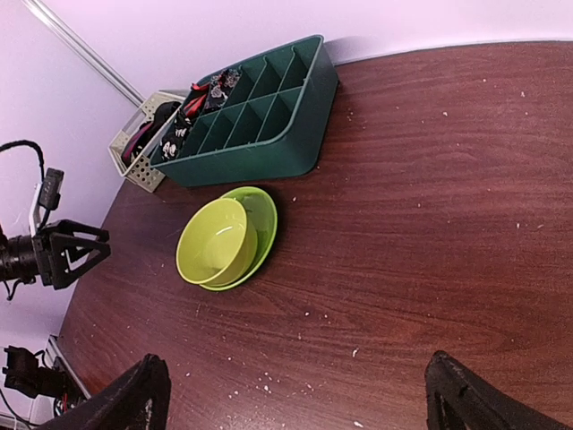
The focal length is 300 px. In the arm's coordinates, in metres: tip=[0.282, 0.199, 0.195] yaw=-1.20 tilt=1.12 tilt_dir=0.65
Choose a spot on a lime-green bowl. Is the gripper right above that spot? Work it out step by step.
Lime-green bowl: at (218, 242)
Going straight down, the gripper lands at: (400, 386)
Gap right in the image: about -0.204 m
Gap up in the image: about 0.194 m
Image right, in the arm's axes = (cos(yaw), sin(yaw)) = (cos(-1.20), sin(-1.20)) = (0.362, -0.932)
Image up, in the arm's axes = (-sin(yaw), cos(yaw)) = (0.932, 0.362)
Move = gap right * image right + gap up * image up = -0.204 * (0.362, -0.932) + 0.194 * (0.932, 0.362) = (0.107, 0.260) m
Target = tip + move = (0.282, 0.199) + (0.107, 0.260) = (0.389, 0.459) m
Distance to move = sqrt(0.107^2 + 0.260^2) = 0.281 m
Lined up (within 0.02 m)? 0.281 >= 0.02, so no
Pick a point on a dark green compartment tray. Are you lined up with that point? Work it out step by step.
Dark green compartment tray: at (226, 150)
Going straight down, the gripper lands at: (400, 386)
Gap right in the image: about -0.147 m
Gap up in the image: about 0.278 m
Image right, in the arm's axes = (cos(yaw), sin(yaw)) = (cos(-1.20), sin(-1.20)) = (0.362, -0.932)
Image up, in the arm's axes = (-sin(yaw), cos(yaw)) = (0.932, 0.362)
Move = gap right * image right + gap up * image up = -0.147 * (0.362, -0.932) + 0.278 * (0.932, 0.362) = (0.206, 0.238) m
Target = tip + move = (0.282, 0.199) + (0.206, 0.238) = (0.488, 0.437) m
Distance to move = sqrt(0.206^2 + 0.238^2) = 0.315 m
Lined up (within 0.02 m)? 0.315 >= 0.02, so no
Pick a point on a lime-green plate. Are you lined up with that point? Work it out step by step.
Lime-green plate: at (260, 206)
Going straight down, the gripper lands at: (400, 386)
Gap right in the image: about -0.140 m
Gap up in the image: about 0.231 m
Image right, in the arm's axes = (cos(yaw), sin(yaw)) = (cos(-1.20), sin(-1.20)) = (0.362, -0.932)
Image up, in the arm's axes = (-sin(yaw), cos(yaw)) = (0.932, 0.362)
Move = gap right * image right + gap up * image up = -0.140 * (0.362, -0.932) + 0.231 * (0.932, 0.362) = (0.165, 0.214) m
Target = tip + move = (0.282, 0.199) + (0.165, 0.214) = (0.447, 0.413) m
Distance to move = sqrt(0.165^2 + 0.214^2) = 0.270 m
Lined up (within 0.02 m)? 0.270 >= 0.02, so no
